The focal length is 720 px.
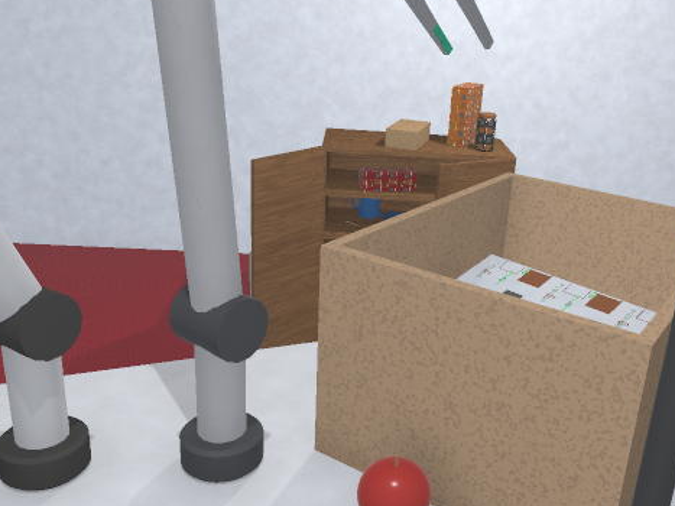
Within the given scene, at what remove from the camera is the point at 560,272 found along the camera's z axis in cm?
93.5

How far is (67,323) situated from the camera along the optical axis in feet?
2.133

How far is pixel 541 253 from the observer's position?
37.23 inches

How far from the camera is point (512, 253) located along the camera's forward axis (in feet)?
3.191

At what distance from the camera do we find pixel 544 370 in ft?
1.805

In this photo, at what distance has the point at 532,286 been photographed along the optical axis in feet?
2.543

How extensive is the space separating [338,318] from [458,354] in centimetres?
12.6

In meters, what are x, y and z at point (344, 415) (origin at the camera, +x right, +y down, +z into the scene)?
(0.008, 0.157, 0.698)

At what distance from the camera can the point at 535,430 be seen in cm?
56.9

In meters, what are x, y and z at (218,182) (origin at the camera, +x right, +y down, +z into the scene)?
(-0.094, -0.056, 0.596)

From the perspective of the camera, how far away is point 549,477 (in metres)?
0.572

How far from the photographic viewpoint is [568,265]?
3.035 ft

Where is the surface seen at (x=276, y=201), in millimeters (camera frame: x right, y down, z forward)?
(-186, -159, 2302)
